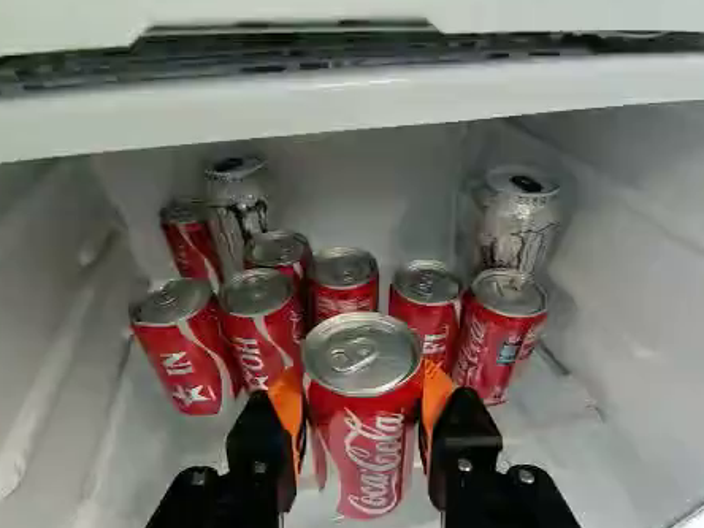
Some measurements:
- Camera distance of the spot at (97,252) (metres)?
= 0.32
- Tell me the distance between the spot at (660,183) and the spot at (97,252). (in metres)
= 0.41
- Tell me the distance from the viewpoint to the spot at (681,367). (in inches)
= 9
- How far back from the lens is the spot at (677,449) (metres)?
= 0.22
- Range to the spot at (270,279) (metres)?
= 0.27
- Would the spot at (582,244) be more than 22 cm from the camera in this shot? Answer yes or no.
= Yes.
